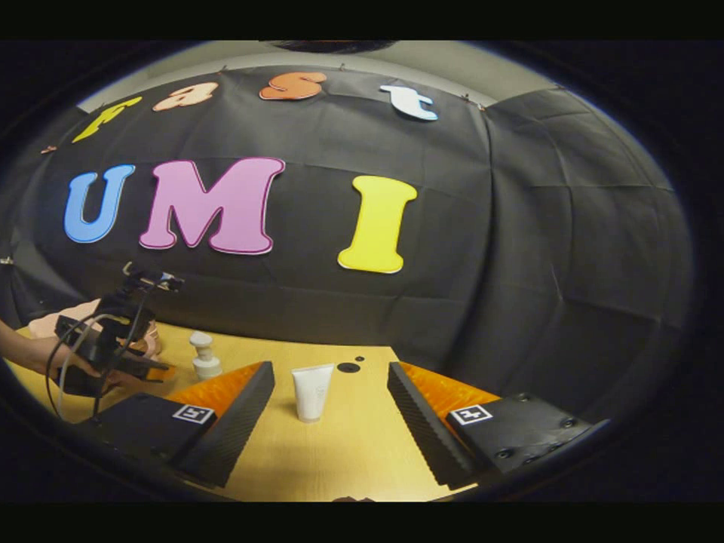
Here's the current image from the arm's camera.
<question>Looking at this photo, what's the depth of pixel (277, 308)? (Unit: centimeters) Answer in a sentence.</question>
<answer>The distance from the camera to pixel (277, 308) is 54.6 centimeters.</answer>
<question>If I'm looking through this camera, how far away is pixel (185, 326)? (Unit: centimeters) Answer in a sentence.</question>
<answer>Measured from the camera, pixel (185, 326) is 50.1 centimeters away.</answer>
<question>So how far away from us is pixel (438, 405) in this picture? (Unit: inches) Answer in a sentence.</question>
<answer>The depth of pixel (438, 405) is 3.3 inches.</answer>
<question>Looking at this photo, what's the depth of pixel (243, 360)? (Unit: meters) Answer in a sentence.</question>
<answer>The distance from the camera to pixel (243, 360) is 0.441 meters.</answer>
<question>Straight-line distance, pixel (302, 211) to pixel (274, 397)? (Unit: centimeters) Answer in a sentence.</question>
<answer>distance from pixel (302, 211) to pixel (274, 397) is roughly 45.3 centimeters</answer>
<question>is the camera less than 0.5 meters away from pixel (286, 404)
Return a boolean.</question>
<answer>True</answer>
